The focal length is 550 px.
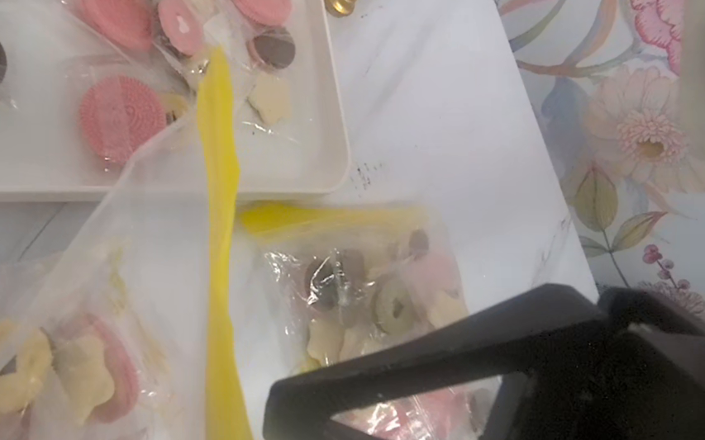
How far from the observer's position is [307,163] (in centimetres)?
36.3

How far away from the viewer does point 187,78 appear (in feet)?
0.971

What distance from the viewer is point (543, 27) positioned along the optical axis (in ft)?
2.210

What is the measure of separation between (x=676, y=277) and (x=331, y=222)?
46.5 centimetres

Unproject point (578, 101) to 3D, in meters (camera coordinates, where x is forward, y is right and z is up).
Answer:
(0.673, 0.236, 0.119)

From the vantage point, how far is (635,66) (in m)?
0.633

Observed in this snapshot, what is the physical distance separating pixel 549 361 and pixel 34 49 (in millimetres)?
249

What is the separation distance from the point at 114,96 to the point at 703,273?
612 millimetres

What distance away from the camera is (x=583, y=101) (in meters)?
0.670

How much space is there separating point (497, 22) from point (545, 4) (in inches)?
3.71

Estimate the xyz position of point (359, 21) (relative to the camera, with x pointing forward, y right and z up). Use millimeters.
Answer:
(447, 0, 143)

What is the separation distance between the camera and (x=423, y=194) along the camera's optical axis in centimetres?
46.0

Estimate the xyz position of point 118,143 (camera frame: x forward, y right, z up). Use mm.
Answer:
(257, -116, 35)

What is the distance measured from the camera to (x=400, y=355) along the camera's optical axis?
131 millimetres

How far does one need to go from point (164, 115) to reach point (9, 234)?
94 mm

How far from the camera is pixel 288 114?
0.356 meters

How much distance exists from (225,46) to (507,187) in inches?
12.59

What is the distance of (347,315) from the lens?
33.8 cm
